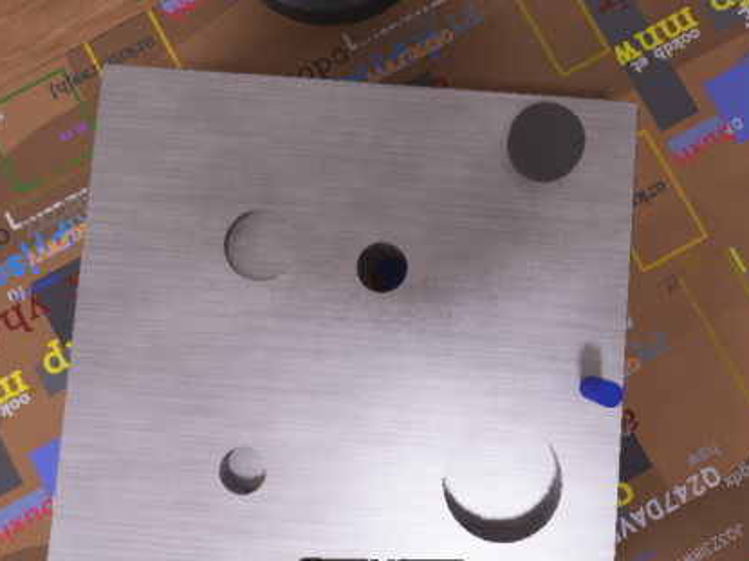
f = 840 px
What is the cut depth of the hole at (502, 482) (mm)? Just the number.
17
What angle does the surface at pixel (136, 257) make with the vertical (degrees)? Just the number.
90
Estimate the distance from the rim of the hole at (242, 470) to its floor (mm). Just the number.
12
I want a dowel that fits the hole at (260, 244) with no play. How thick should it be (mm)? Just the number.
25
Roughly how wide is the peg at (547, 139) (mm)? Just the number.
26
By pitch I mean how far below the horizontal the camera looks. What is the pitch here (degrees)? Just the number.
84
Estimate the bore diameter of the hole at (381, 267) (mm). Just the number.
18
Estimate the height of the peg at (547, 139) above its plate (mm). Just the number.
9
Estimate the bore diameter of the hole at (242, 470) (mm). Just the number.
16
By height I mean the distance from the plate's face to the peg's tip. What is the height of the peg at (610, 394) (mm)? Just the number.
34
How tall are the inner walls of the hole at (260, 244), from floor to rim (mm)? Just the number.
5
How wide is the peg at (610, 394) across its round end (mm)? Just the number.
8
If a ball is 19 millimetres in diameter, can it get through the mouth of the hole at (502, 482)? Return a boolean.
true
